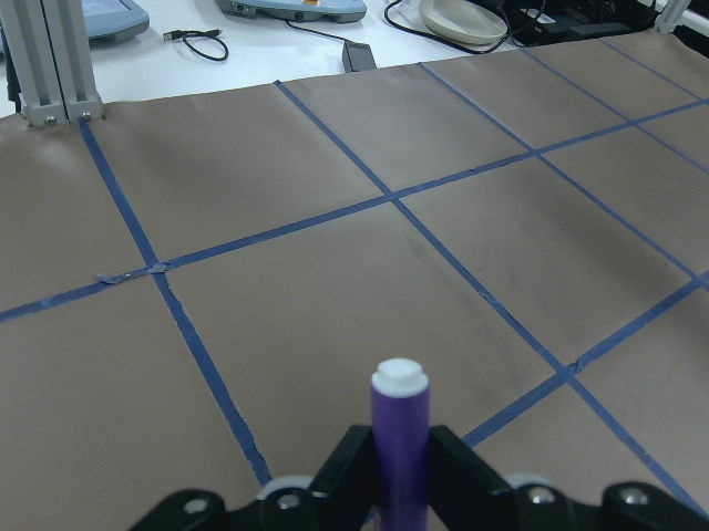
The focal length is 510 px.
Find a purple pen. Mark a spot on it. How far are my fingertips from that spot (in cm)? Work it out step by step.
Where the fingertips would meet: pixel (397, 451), depth ≈ 16.0 cm
Purple pen: pixel (400, 381), depth ≈ 13.4 cm
Forward = object depth - fingertip depth = 13.4 - 16.0 = -2.6 cm
Right of the fingertips ≈ -0.1 cm
Down from the fingertips ≈ -2.8 cm
Total distance = √(forward² + right² + down²) = √((-2.6)² + (-0.1)² + (-2.8)²) = 3.8 cm
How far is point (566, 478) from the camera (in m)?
0.356
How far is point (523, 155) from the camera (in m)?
0.642
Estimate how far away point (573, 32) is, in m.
1.021
